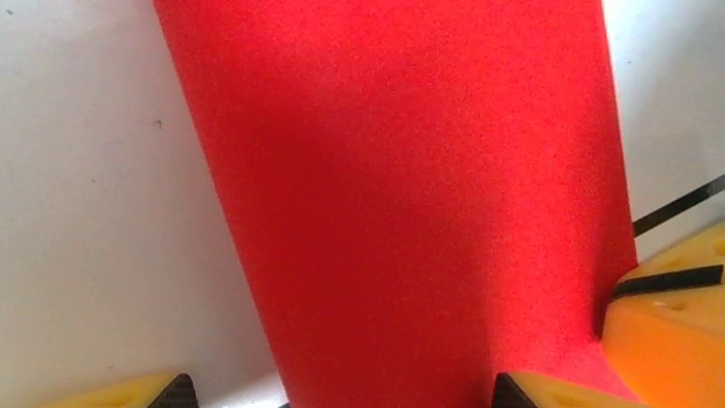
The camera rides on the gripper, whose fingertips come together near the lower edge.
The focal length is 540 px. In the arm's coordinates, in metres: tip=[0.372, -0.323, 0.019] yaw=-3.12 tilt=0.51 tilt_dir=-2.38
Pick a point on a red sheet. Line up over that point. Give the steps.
Red sheet: at (383, 32)
Spot straight below the gripper: (330, 382)
Error right in the image: about 0.009 m
Error up in the image: about 0.062 m
Image right, in the arm's axes = (cos(yaw), sin(yaw)) = (cos(-3.12), sin(-3.12)) = (-1.000, -0.022)
Image up, in the arm's axes = (-sin(yaw), cos(yaw)) = (0.022, -1.000)
Move = error right * image right + error up * image up = 0.009 * (-1.000, -0.022) + 0.062 * (0.022, -1.000) = (-0.008, -0.062) m
Goal = tip + move = (0.372, -0.323) + (-0.008, -0.062) = (0.364, -0.385) m
Distance to move = sqrt((-0.008)^2 + (-0.062)^2) = 0.063 m
Lined up before moving (within 0.02 m)? 0.063 >= 0.02, so no
